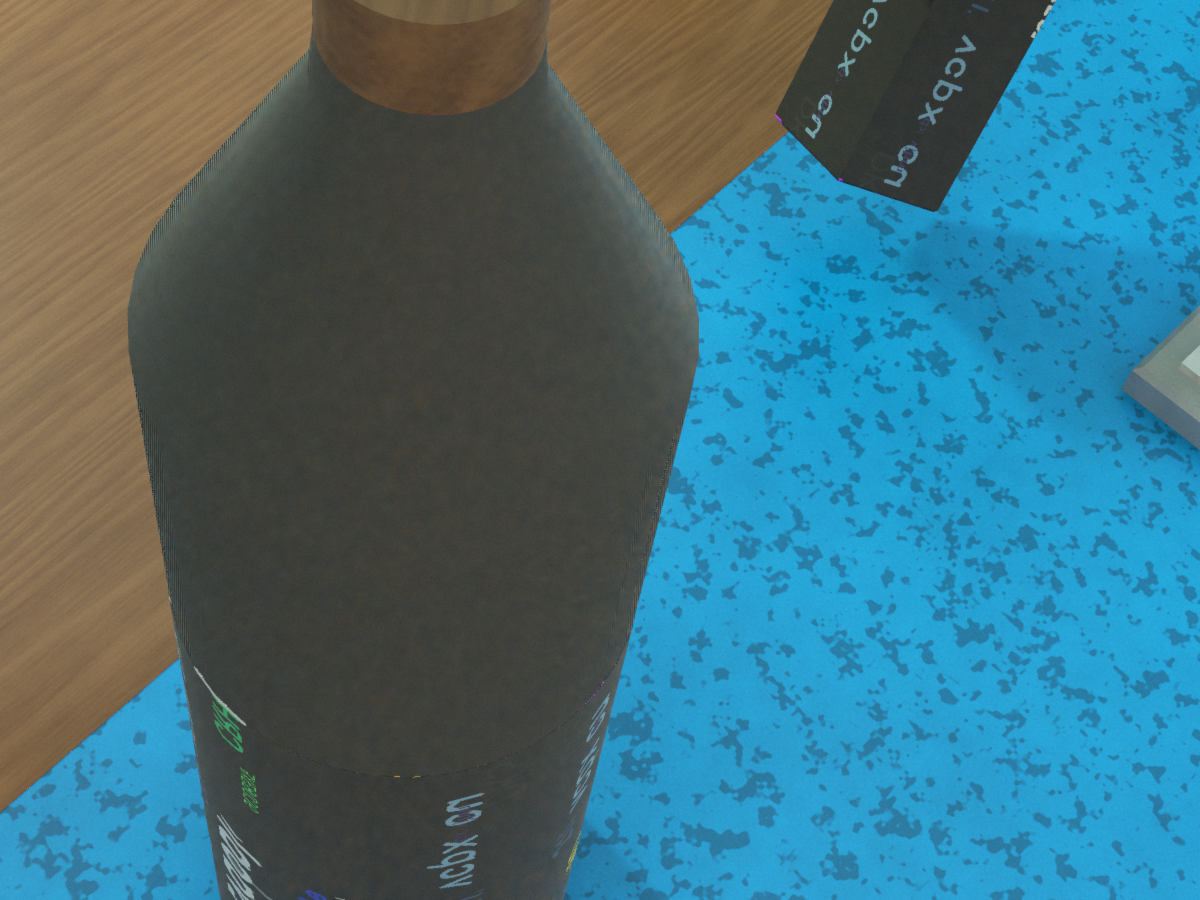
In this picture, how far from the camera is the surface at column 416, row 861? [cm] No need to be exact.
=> 39
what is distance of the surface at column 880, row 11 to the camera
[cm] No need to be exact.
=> 57
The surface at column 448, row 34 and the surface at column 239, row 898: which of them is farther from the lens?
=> surface at column 239, row 898
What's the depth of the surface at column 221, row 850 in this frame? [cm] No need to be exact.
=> 44
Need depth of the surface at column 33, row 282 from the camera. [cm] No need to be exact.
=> 59
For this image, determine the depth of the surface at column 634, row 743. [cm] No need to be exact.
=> 53
